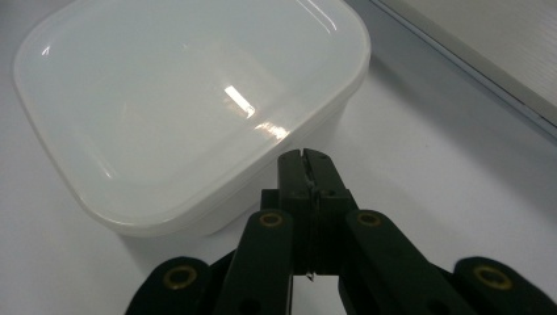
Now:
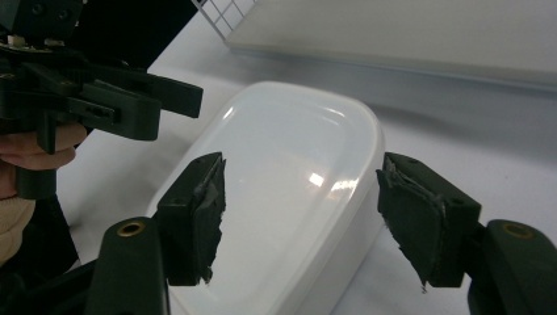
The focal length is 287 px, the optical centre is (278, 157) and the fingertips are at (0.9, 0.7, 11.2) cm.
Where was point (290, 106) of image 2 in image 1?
out of view
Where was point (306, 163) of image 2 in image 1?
[259, 70]
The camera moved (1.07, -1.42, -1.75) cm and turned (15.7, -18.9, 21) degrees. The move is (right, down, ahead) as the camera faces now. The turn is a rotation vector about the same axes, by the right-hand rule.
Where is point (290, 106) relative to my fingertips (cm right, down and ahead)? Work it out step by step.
Same point in image 1: out of view, so can't triangulate
Depth ≈ 16.0 cm
Right of the camera = (x - centre x) * depth / focal length = (290 - 278) * 16.0 / 287 = 0.7 cm
Down from the camera = (y - centre y) * depth / focal length = (106 - 157) * 16.0 / 287 = -2.8 cm
Offset = (right, down, depth) - fingertips = (0.7, -2.8, 16.0) - (0.9, 0.7, 11.2) = (-0.2, -3.5, 4.8) cm
Between the fingers? no
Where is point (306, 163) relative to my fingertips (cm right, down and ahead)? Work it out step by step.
Same point in image 1: (259, 70)
Lens distortion: small
With the camera's turn undone = (259, 70) rotated by (-15.7, 18.9, -21) degrees = (337, 144)
Disparity in x = 337 - 306 = 31 px
Pixels from centre = 337 - 278 = 59 px
Depth = (focal length * move right - pixels from centre * move ahead) / disparity = (287 * 1.07 - 59 * (-1.75)) / 31 = (307.09 - (-103.25)) / 31 = 410.34 / 31 = 13.2 cm
Right of the camera = (x - centre x) * depth / focal length = (306 - 278) * 13.2 / 287 = 1.3 cm
Down from the camera = (y - centre y) * depth / focal length = (163 - 157) * 13.2 / 287 = 0.3 cm
Offset = (right, down, depth) - fingertips = (1.3, 0.3, 13.2) - (0.9, 0.7, 11.2) = (0.4, -0.4, 2.0) cm
Between the fingers? no
